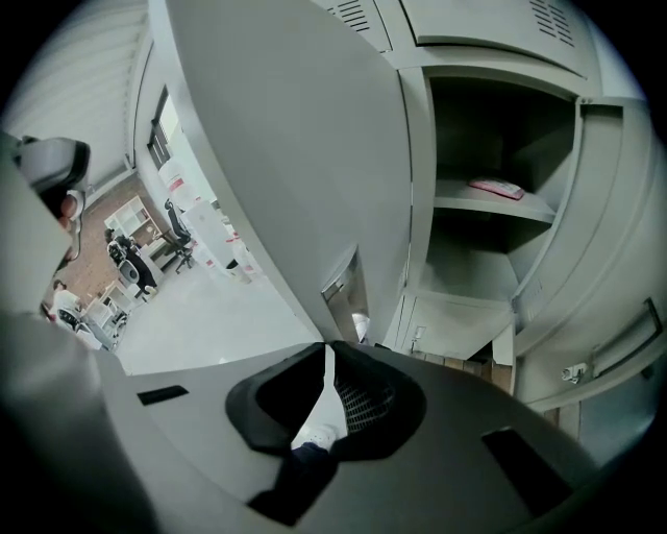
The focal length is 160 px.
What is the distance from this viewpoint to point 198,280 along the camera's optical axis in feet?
6.020

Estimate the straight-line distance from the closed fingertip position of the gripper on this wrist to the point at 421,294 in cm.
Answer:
35.5

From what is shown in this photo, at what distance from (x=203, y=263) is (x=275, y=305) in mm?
1211

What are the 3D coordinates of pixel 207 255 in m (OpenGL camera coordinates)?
(-1.364, 0.091, -1.493)

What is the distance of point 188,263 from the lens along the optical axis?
2.318 metres

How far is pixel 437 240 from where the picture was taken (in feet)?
1.497

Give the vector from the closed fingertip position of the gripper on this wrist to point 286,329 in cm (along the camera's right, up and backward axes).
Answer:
(-30.1, -40.2, -91.3)

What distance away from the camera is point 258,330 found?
41.71 inches

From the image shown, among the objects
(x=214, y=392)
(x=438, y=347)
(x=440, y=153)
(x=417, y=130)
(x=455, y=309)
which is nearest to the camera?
(x=214, y=392)

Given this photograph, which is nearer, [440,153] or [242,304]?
[440,153]

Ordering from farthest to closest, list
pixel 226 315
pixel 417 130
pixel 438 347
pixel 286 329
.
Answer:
pixel 226 315
pixel 286 329
pixel 438 347
pixel 417 130

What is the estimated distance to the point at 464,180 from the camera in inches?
11.06

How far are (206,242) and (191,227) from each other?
21.5 cm

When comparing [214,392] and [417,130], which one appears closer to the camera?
[214,392]

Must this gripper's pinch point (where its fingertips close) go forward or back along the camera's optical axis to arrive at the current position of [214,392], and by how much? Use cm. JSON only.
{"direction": "back", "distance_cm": 6.3}

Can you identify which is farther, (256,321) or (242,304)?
(242,304)

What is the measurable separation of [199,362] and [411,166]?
172.1 cm

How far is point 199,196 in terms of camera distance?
1.204 meters

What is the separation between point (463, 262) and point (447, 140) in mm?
409

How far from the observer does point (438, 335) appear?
1.466 feet

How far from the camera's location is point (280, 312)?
3.668ft

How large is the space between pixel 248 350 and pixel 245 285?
679mm

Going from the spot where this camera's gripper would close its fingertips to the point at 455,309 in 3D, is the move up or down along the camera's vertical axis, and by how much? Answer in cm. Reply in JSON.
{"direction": "down", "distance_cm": 7.0}

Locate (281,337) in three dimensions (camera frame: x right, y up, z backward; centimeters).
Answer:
(-33.0, -50.3, -98.4)

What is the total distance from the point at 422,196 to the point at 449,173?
0.828 feet

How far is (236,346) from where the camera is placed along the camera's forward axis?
3.294 feet

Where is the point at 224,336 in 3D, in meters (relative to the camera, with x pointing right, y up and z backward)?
(-0.871, -0.602, -1.084)
